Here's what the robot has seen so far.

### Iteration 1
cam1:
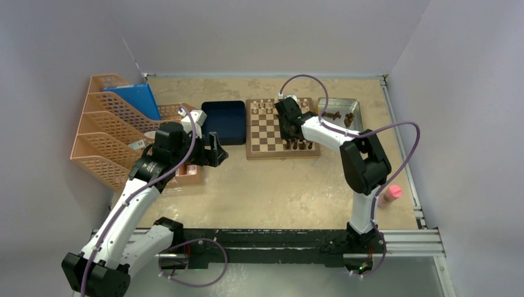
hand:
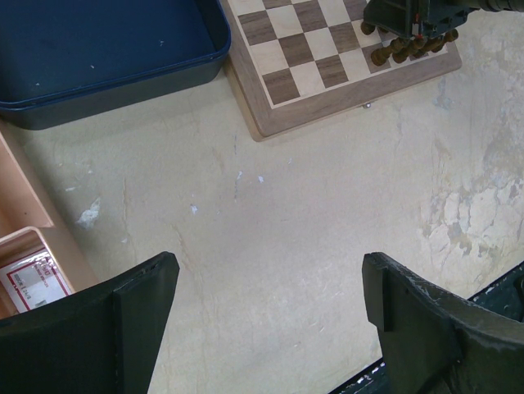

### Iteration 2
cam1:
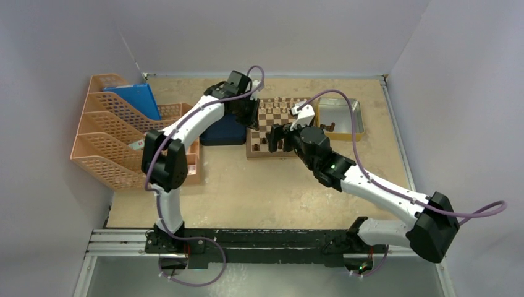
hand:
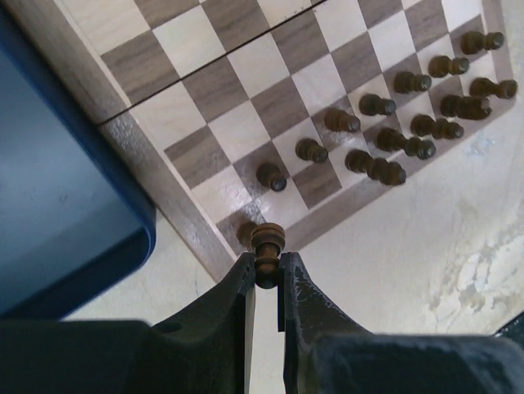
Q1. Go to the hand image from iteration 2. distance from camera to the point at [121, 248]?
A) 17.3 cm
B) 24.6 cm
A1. B) 24.6 cm

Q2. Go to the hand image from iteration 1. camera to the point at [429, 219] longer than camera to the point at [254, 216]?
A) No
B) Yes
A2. B) Yes

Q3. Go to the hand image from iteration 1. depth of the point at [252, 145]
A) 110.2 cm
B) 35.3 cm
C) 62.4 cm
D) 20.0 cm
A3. B) 35.3 cm

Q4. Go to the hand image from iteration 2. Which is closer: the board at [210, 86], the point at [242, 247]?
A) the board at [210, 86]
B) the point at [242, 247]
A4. A) the board at [210, 86]

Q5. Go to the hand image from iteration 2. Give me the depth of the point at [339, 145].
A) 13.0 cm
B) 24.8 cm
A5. B) 24.8 cm

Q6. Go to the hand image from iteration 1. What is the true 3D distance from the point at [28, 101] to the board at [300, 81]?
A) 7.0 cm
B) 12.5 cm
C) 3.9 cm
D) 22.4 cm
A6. D) 22.4 cm

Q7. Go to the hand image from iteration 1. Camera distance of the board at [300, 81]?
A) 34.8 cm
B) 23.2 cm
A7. A) 34.8 cm

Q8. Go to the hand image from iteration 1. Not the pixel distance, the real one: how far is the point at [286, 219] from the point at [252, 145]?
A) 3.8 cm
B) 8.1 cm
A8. B) 8.1 cm

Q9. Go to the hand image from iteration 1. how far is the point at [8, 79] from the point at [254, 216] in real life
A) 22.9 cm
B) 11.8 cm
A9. A) 22.9 cm

